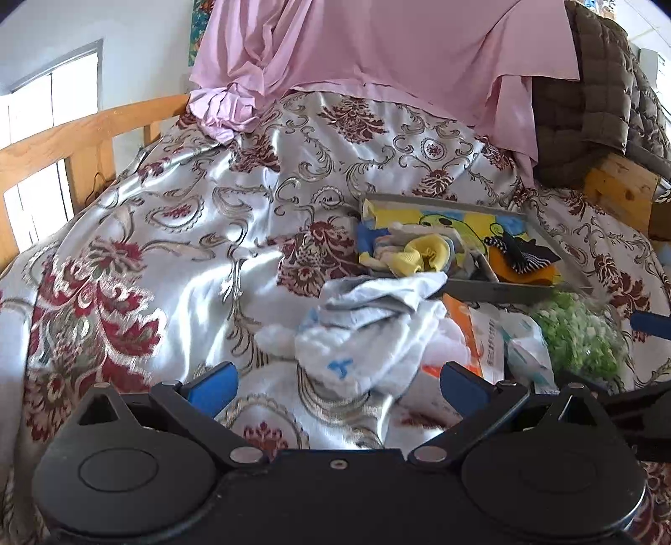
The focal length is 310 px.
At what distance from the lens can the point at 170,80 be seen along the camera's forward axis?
0.902 m

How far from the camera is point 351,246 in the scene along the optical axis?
433mm

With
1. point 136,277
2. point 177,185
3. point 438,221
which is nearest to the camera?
point 136,277

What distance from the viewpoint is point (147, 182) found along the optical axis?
0.356m

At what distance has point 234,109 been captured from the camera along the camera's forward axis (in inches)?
27.24

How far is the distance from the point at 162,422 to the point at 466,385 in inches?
4.19

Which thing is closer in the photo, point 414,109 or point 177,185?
point 177,185

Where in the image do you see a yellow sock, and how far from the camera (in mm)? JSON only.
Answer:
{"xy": [423, 256], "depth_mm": 347}

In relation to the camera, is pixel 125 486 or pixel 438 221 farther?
pixel 438 221

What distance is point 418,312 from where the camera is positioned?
0.259m

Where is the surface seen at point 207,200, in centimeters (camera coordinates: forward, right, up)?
(34.8, -16.1, 10.9)

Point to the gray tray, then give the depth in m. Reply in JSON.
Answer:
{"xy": [503, 289], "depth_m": 0.356}

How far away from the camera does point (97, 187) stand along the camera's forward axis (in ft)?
1.310

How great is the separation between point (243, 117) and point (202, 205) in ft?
1.636

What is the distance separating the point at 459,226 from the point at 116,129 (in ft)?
2.171

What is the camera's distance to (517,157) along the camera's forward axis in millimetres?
700

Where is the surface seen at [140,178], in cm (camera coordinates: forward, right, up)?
(34.4, -27.1, 15.1)

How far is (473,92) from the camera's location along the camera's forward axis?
0.844 m

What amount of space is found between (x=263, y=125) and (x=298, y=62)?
408 millimetres
